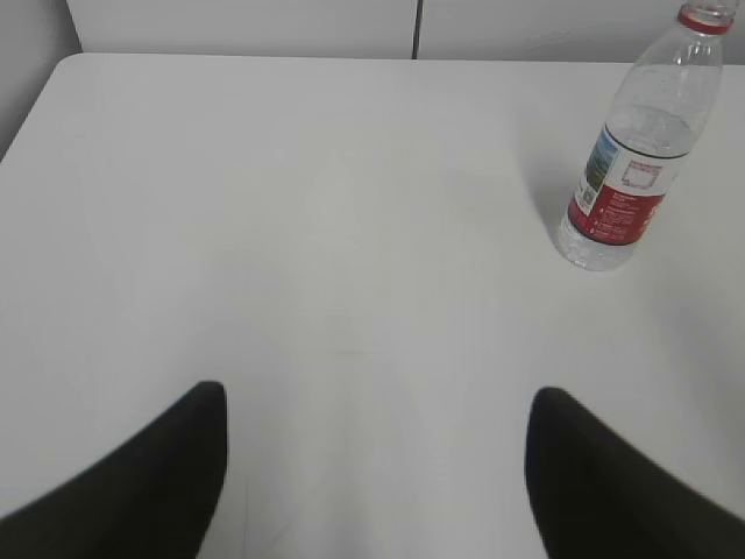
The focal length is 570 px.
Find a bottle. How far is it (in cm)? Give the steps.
Pixel: (628, 147)
Endpoints: (609, 109), (691, 150)
Apparent size = √((691 - 609)² + (150 - 109)²) = 92 px
Actual size ≈ 6.0 cm
Distance = focal length × actual size / apparent size = 570 × 6.0 / 92 = 37.2 cm
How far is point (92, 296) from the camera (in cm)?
43.7
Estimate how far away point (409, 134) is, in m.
0.601
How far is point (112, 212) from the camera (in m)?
0.501
